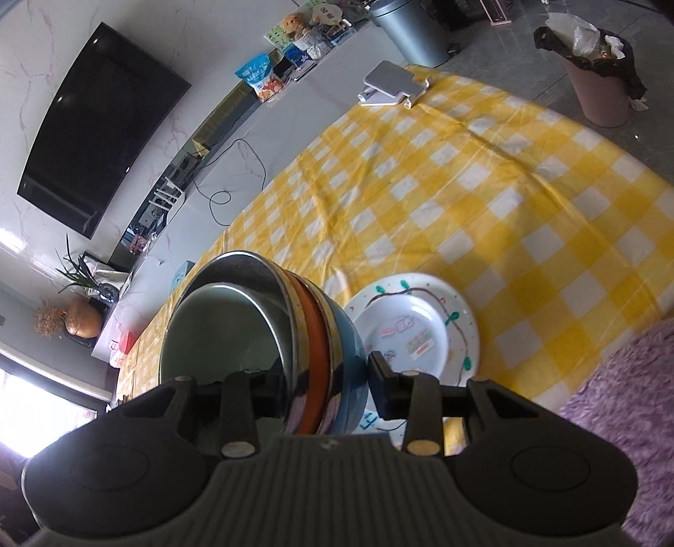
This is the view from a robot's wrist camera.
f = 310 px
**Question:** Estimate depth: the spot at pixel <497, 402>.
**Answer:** around 3.0 inches

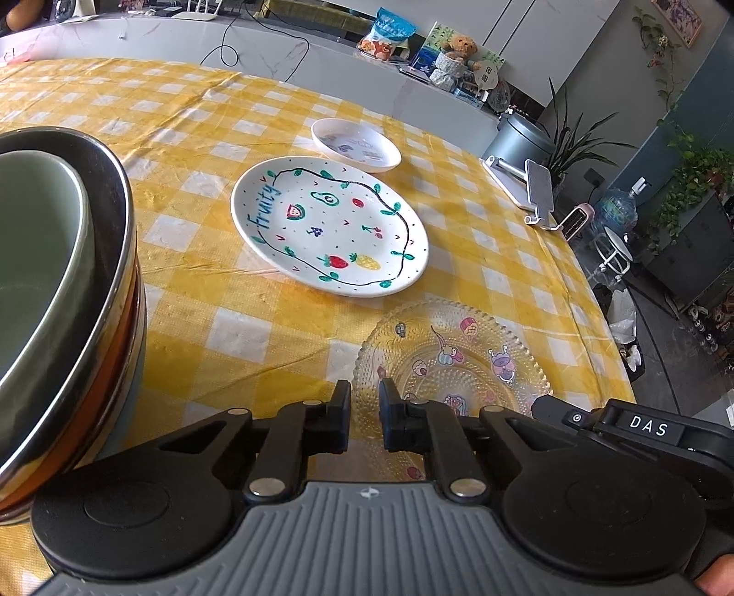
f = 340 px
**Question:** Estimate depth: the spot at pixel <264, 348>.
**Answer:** around 6.4 inches

